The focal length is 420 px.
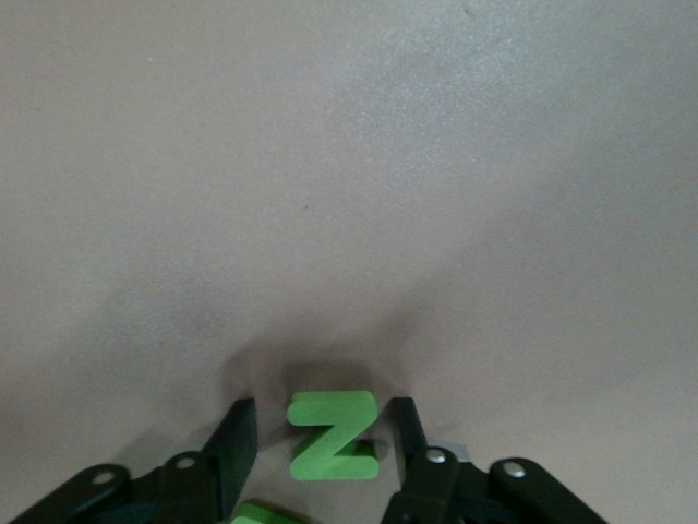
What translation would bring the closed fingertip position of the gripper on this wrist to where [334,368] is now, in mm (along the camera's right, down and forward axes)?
(5, -22, -11)

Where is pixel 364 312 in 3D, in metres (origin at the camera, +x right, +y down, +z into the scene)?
(0.005, 0.017, 0.151)

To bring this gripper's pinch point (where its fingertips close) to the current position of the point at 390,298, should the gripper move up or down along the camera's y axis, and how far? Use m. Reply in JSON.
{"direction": "up", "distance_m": 0.047}

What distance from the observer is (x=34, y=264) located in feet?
0.489

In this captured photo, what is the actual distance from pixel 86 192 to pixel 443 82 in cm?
12.9

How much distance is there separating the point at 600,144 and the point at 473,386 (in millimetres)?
96

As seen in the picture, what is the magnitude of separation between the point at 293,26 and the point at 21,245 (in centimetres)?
12.2

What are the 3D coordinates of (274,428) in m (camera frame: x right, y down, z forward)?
(-0.028, 0.061, 0.155)

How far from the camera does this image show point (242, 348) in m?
0.152

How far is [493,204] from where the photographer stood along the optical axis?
5.77 inches

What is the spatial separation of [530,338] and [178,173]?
13.8cm

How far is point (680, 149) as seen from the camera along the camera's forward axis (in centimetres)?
14.4

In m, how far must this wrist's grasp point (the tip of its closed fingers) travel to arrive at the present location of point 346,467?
0.022

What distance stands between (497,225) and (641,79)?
0.225ft

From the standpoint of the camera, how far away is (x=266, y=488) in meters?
0.158

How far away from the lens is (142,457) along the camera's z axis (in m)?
0.156

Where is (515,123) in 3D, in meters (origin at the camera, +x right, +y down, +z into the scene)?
(0.056, -0.048, 0.144)

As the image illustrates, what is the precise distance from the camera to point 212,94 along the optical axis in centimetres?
14.3

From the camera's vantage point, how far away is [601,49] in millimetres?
141

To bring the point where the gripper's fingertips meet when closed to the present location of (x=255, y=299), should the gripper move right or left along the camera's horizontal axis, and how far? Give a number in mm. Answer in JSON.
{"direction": "left", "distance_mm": 23}

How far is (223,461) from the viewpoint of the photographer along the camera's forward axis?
11.9 cm

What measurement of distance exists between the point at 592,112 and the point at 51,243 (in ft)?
0.637
